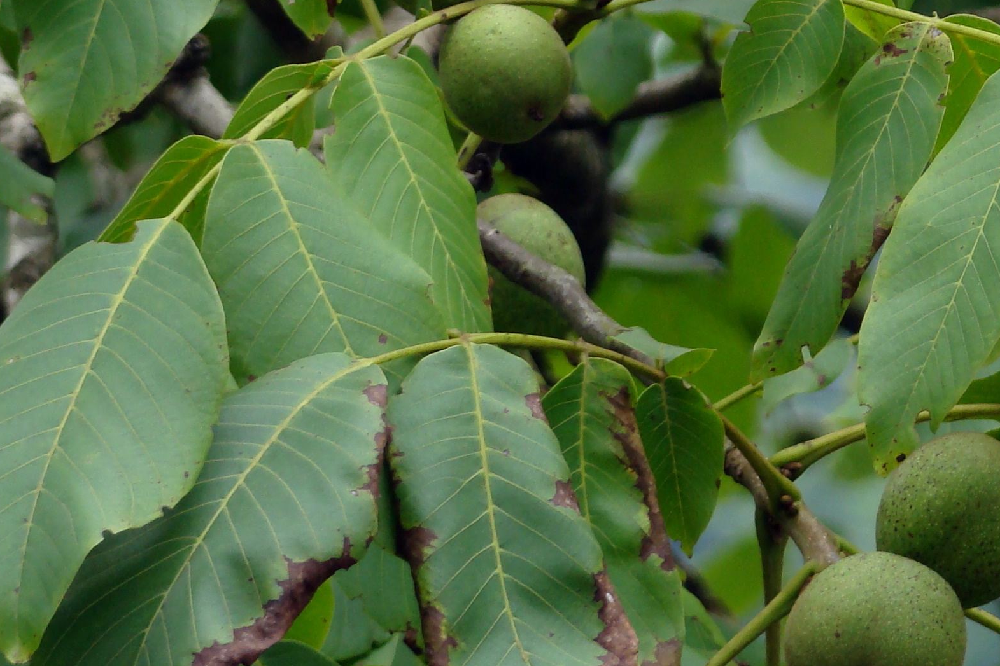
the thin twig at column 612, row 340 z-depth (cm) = 66.5
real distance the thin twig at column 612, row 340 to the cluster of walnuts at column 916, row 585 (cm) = 11.5
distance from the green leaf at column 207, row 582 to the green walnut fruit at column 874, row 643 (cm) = 16.2
